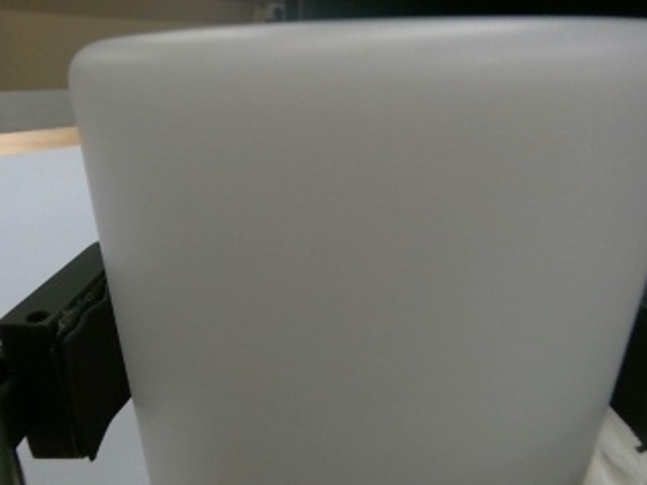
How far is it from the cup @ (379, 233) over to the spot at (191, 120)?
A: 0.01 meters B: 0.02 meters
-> B
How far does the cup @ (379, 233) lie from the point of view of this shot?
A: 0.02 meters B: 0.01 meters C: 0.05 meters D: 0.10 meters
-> C
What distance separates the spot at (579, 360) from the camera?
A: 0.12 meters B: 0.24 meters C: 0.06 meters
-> C
